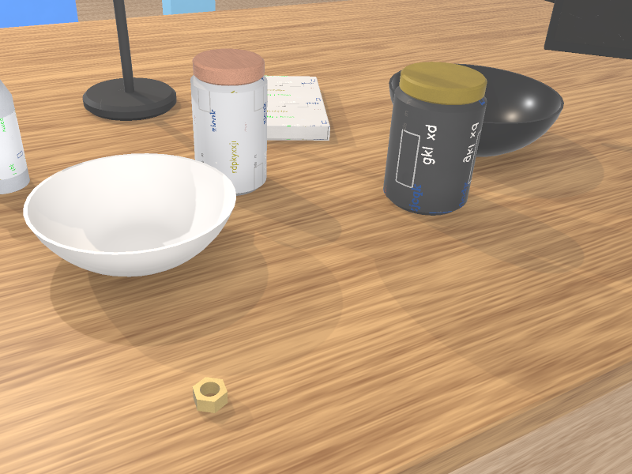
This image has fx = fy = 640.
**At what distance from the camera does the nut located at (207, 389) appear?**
It's about 40.6 centimetres away.

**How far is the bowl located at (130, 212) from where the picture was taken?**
57.5 centimetres.

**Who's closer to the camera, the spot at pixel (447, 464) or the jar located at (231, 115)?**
Pretty sure it's the spot at pixel (447, 464).

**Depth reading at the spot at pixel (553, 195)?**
66.1 centimetres.

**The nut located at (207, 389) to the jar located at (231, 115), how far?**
approx 26.6 centimetres

